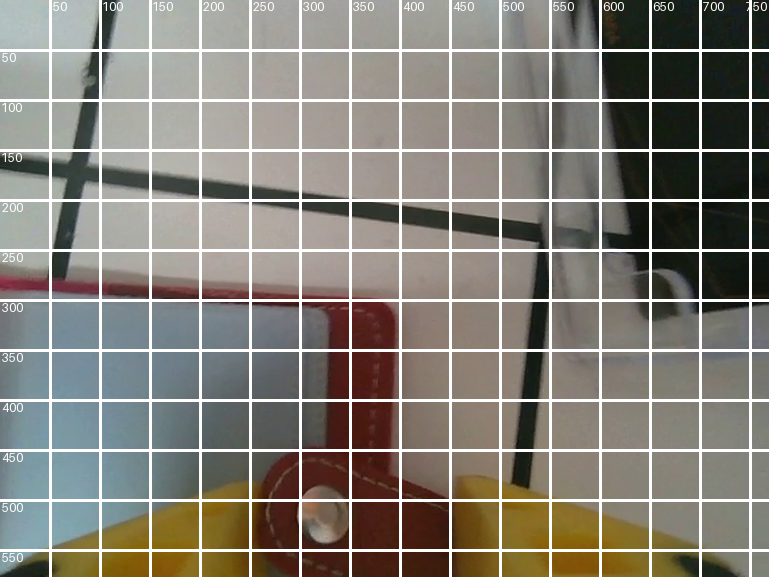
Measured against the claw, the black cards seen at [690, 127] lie right.
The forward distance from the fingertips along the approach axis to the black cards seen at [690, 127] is 3 cm.
